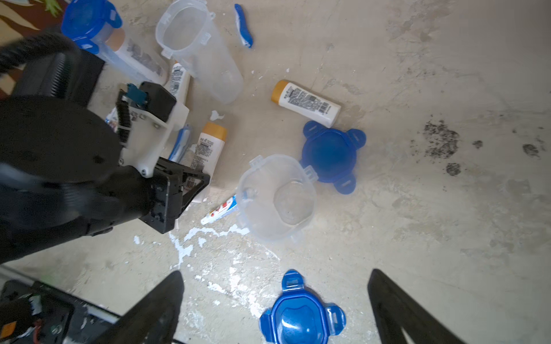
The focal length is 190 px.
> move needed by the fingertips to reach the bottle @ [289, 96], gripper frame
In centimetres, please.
right 2 centimetres, up 5 centimetres and forward 29 centimetres
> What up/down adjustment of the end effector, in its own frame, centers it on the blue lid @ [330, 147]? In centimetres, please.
down 2 centimetres
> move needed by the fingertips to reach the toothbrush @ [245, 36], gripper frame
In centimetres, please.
left 6 centimetres, up 14 centimetres and forward 40 centimetres
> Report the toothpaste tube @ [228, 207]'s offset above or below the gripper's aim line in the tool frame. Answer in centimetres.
down 11 centimetres
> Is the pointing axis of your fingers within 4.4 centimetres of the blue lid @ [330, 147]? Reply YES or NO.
NO
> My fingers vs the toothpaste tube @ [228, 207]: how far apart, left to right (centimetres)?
left 8 centimetres
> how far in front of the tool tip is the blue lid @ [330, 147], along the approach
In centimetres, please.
~24 centimetres
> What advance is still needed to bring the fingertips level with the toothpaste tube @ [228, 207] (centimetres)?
~21 centimetres
